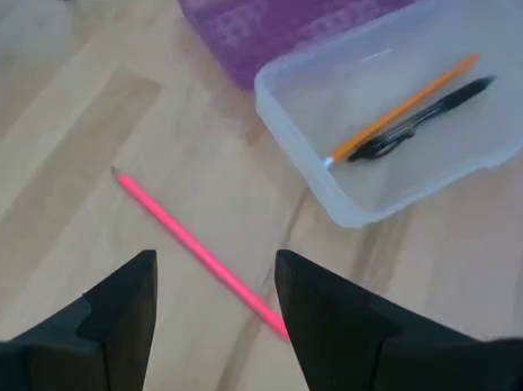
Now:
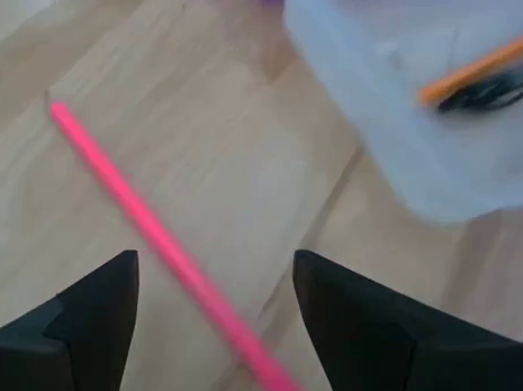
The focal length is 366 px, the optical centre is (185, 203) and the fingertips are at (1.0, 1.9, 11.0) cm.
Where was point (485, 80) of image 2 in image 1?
[372, 140]
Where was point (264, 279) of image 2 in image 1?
[261, 267]
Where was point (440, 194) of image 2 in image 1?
[348, 213]
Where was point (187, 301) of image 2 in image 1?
[220, 284]
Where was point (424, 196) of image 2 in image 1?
[340, 214]
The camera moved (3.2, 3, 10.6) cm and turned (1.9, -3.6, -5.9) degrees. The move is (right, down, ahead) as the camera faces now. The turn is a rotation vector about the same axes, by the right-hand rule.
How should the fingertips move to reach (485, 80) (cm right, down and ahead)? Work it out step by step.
In image 1: (372, 140)
Lens distortion: small
With the camera's turn undone = (372, 140) rotated by (-1.9, 3.6, 5.9) degrees = (406, 172)
Disparity in y = 172 - 80 = 92 px
Pixels from centre = 172 - 203 = -31 px
Depth = (focal length · move down - pixels from centre · move ahead) / disparity = (366 · 3 - (-31) · 10.6) / 92 = (1098 - (-328.6)) / 92 = 1426.6 / 92 = 15.5 cm
Right of the camera ≈ 12.9 cm
Down from the camera ≈ -5.3 cm
Offset = (right, down, depth) - fingertips = (12.9, -5.3, 15.5) - (1.0, 1.9, 11.0) = (11.9, -7.2, 4.5) cm
Between the fingers? no
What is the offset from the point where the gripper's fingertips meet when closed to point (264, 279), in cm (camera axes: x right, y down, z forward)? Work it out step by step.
In image 1: (261, 267)
Lens distortion: small, but the shift is too small to rely on once the turn is undone
Depth by eye ≈ 12.8 cm
Right of the camera = (x - centre x) · depth / focal length = (264 - 185) · 12.8 / 366 = 2.8 cm
Down from the camera = (y - centre y) · depth / focal length = (279 - 203) · 12.8 / 366 = 2.7 cm
Offset = (right, down, depth) - fingertips = (2.8, 2.7, 12.8) - (1.0, 1.9, 11.0) = (1.8, 0.8, 1.8) cm
Between the fingers? maybe
